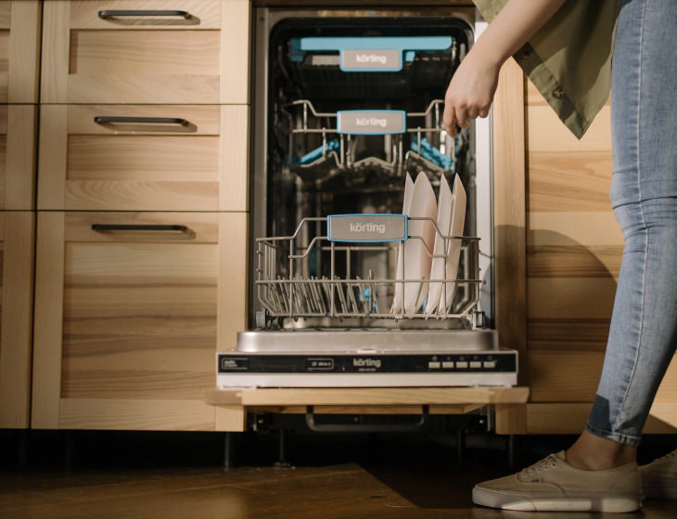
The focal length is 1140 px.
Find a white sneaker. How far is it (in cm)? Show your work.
Pixel: (563, 487)
Endpoints: (472, 491), (641, 486)
Span in the image = √((641 - 472)² + (491 - 486)²) = 169 px
Physical span ≈ 24.5 cm
Distance = focal length · physical span / span in the image = 1140 · 24.5 / 169 = 165.3 cm
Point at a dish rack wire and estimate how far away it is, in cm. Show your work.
Pixel: (351, 286)
Endpoints: (256, 271), (480, 284)
Span in the image = √((480 - 256)² + (284 - 271)²) = 224 px
Physical span ≈ 38.8 cm
Distance = focal length · physical span / span in the image = 1140 · 38.8 / 224 = 197.5 cm
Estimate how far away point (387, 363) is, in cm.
164.2
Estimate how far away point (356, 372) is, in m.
1.644
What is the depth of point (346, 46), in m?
2.016
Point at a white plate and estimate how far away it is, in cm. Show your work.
Pixel: (419, 244)
Endpoints: (412, 313), (425, 174)
Span in the image = √((425 - 412)² + (313 - 174)²) = 140 px
Physical span ≈ 22.9 cm
Distance = focal length · physical span / span in the image = 1140 · 22.9 / 140 = 186.5 cm
